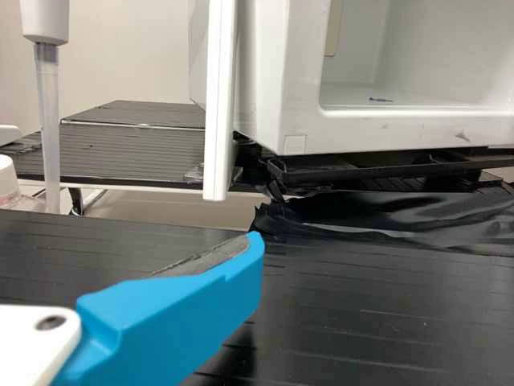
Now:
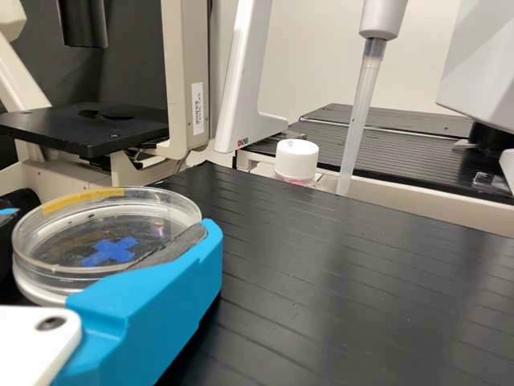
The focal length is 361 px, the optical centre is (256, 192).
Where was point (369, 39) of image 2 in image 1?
[36, 43]
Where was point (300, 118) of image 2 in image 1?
[61, 121]
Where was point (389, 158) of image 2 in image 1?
[131, 158]
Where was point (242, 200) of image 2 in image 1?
out of view
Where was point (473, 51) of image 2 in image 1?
[197, 50]
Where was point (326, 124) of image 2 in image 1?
[87, 125]
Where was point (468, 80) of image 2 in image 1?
[197, 78]
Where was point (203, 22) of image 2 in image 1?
out of view
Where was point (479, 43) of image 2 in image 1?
[198, 43]
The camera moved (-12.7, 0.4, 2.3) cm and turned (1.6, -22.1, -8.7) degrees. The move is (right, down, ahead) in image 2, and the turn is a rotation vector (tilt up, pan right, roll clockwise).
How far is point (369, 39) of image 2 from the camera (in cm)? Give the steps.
Same point in image 1: (36, 43)
Lens distortion: small
Without the rotation = (36, 43) rotated by (-1.6, 22.1, 8.7) degrees = (218, 55)
Parallax in x = 218 - 369 = -151 px
Pixels from centre = 218 - 256 = -38 px
Depth = (focal length × move right - pixels from centre × move ahead) / parallax = (361 × (-12.7) - (-38) × 2.3) / (-151) = (-4584.7 - (-87.4)) / (-151) = -4497.3 / (-151) = 29.8 cm
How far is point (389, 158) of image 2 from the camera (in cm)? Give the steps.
Same point in image 1: (131, 158)
Lens distortion: small
Without the rotation = (131, 158) rotated by (-1.6, 22.1, 8.7) degrees = (280, 163)
Parallax in x = 280 - 389 = -109 px
Pixels from centre = 280 - 256 = 24 px
Depth = (focal length × move right - pixels from centre × move ahead) / parallax = (361 × (-12.7) - 24 × 2.3) / (-109) = (-4584.7 - 55.2) / (-109) = -4639.9 / (-109) = 42.6 cm
